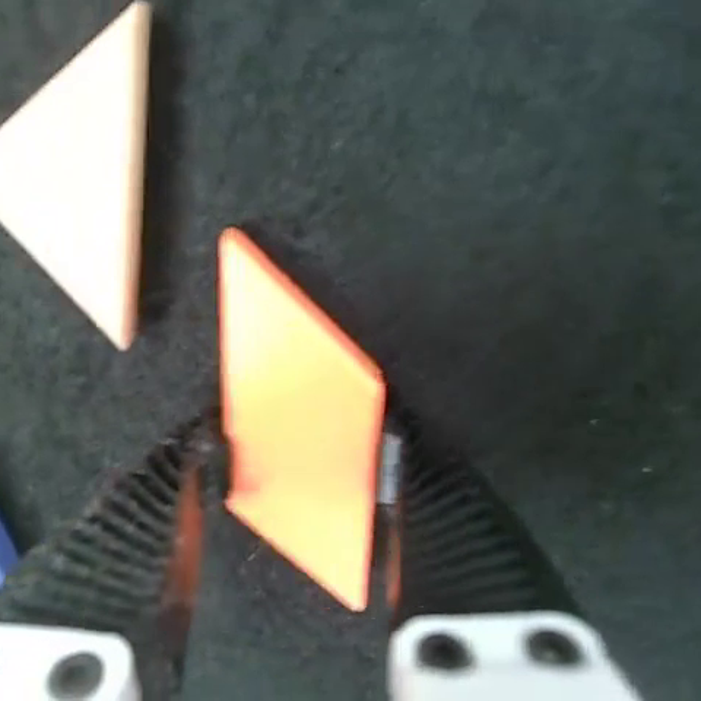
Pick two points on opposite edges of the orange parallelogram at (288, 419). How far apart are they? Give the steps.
Physical span: about 2.8 cm
Edges: (221, 421), (385, 417)
Span in the image = sqrt((385 - 221)^2 + (421 - 417)^2) = 164 px
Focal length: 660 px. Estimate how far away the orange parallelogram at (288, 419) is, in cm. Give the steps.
Depth = focal length * physical span / span in the image = 660 * 2.8 / 164 = 11.3 cm
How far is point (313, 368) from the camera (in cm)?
10.6
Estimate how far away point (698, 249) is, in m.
0.10
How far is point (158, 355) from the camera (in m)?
0.11
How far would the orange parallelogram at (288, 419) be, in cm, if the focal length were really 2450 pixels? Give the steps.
Depth = focal length * physical span / span in the image = 2450 * 2.8 / 164 = 41.8 cm
